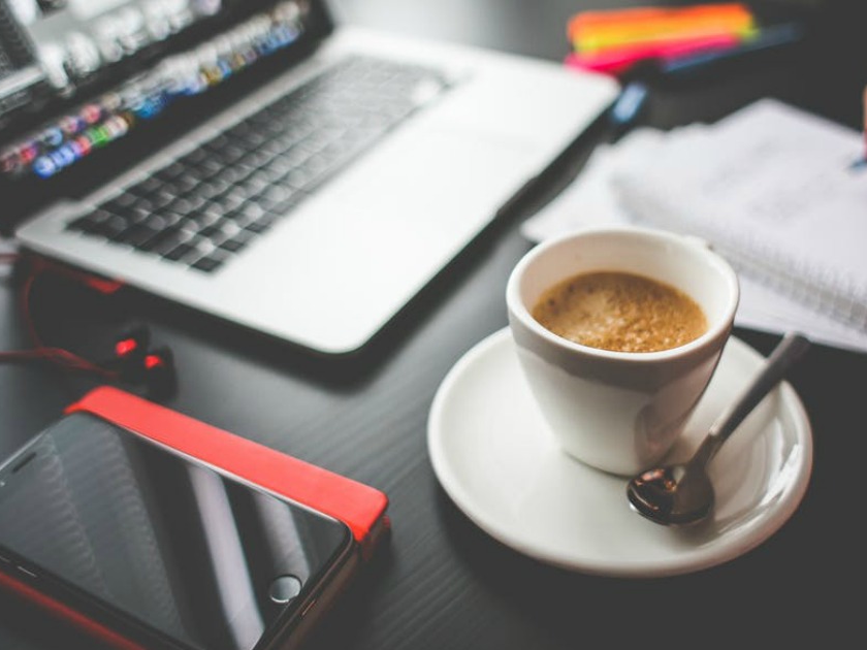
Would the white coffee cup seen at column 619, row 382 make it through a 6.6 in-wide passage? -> Yes.
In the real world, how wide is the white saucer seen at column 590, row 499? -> 5.2 in.
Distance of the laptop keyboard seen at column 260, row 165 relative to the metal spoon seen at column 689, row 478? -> 11.7 in.
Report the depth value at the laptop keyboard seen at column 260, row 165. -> 19.8 in.
